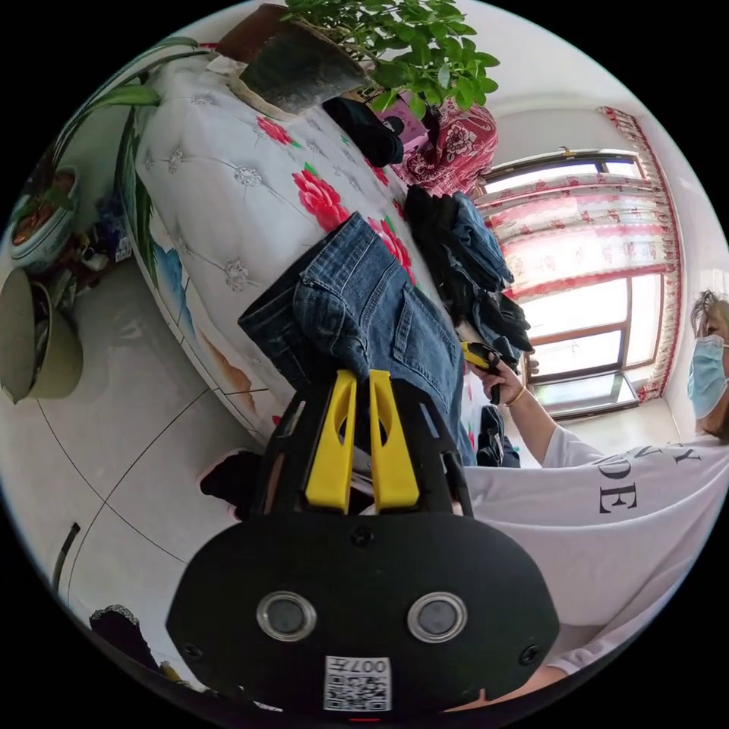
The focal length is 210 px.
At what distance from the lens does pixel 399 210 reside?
614mm

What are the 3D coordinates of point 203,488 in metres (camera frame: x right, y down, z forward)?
(-0.702, 0.510, 0.679)

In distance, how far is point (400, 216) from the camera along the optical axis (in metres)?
0.605

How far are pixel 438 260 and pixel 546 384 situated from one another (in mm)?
3220

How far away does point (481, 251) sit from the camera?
2.060ft

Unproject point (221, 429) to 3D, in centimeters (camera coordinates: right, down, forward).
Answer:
(-66.6, 27.0, 83.0)

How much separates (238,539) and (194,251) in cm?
32.2

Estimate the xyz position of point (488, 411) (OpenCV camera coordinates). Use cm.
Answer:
(81.4, 27.0, 127.5)

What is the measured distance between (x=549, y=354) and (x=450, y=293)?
2.965 m

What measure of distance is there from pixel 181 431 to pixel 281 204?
36.87 inches

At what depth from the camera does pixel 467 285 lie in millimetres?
748

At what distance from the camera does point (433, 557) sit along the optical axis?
0.041 meters

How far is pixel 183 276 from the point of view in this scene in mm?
283

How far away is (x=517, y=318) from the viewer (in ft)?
2.927

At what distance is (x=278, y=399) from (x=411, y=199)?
2.649 feet

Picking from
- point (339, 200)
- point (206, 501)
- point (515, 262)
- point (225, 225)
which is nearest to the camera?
point (225, 225)

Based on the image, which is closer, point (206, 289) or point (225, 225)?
point (225, 225)

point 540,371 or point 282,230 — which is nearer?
point 282,230

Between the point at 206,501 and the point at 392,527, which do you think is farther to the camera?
the point at 206,501

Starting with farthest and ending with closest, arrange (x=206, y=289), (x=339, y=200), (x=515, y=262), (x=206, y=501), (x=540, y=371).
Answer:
(x=540, y=371)
(x=515, y=262)
(x=206, y=501)
(x=339, y=200)
(x=206, y=289)

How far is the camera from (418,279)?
0.607m

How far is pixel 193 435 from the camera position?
0.716 m

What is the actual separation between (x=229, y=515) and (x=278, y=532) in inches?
44.79
